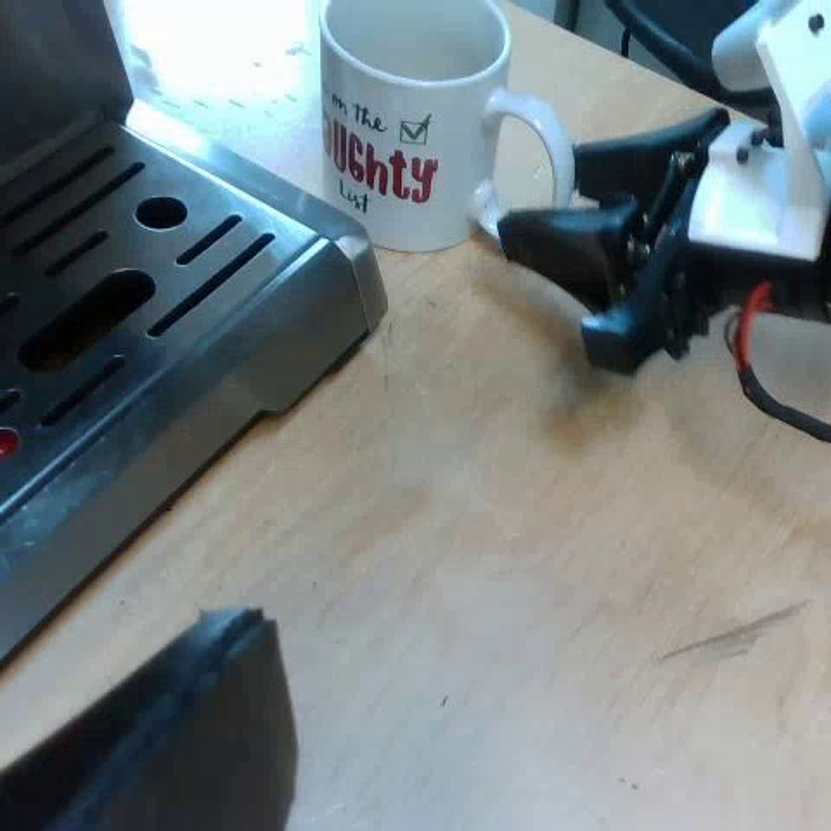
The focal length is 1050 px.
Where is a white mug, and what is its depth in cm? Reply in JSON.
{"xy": [414, 122], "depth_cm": 43.0}
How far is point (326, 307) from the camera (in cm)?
41.1
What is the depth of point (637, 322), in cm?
37.4
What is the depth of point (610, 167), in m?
0.442
